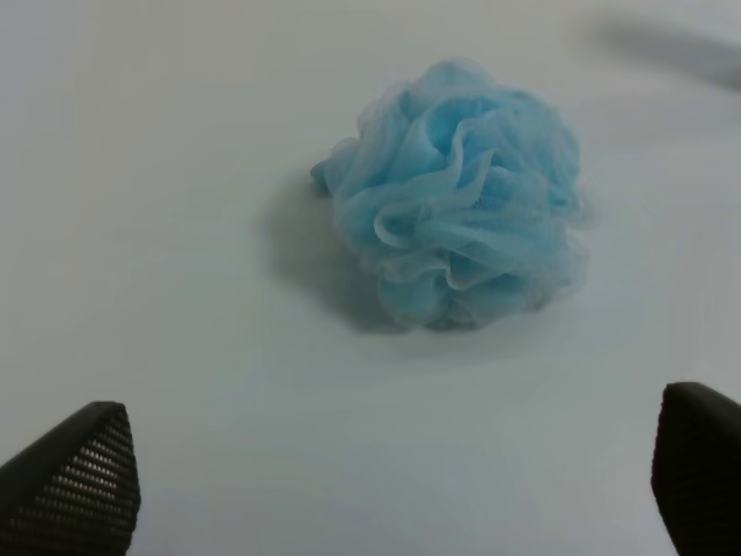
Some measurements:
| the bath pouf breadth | 0.131 metres |
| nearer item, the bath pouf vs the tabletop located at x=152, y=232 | the bath pouf |
